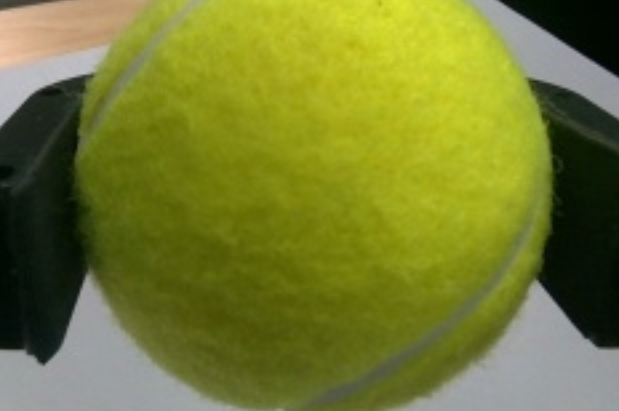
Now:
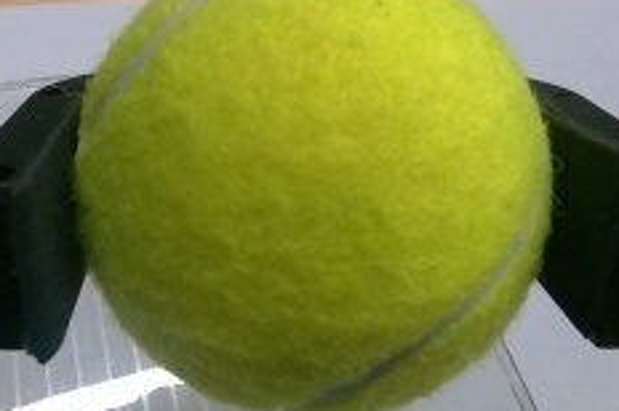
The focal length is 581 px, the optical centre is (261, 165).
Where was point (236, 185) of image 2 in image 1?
moved
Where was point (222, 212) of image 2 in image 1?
moved
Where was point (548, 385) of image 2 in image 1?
[151, 392]
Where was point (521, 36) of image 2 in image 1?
hidden
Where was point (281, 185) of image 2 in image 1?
moved
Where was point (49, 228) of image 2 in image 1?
on the gripper
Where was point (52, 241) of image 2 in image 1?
on the gripper
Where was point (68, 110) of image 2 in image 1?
on the gripper
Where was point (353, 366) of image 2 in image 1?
moved
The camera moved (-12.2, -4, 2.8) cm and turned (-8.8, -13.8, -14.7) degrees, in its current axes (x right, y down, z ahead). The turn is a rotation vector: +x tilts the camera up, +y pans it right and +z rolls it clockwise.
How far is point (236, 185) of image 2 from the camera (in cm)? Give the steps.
In image 1: it moved, so can't triangulate
Estimated depth: about 7.2 cm
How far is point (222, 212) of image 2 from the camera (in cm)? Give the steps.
In image 1: it moved, so can't triangulate
Estimated depth: about 7.3 cm
